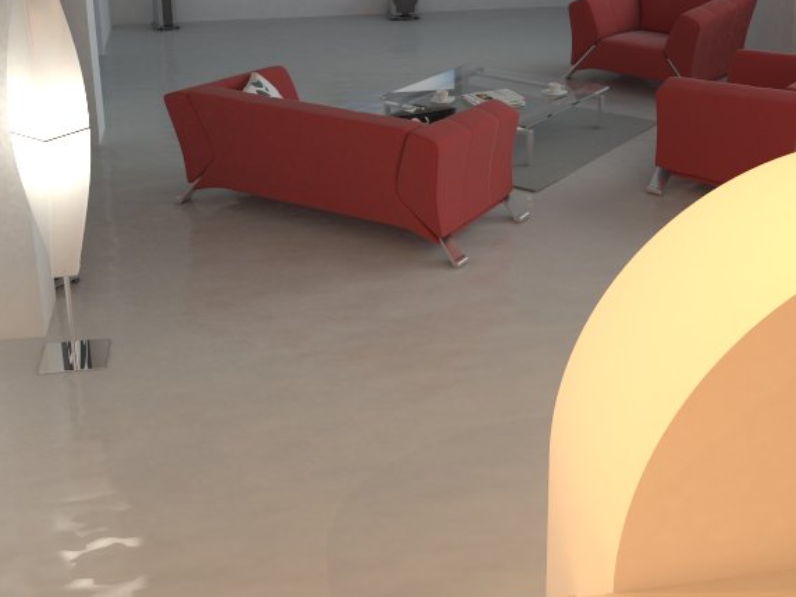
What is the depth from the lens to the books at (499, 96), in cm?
818.7
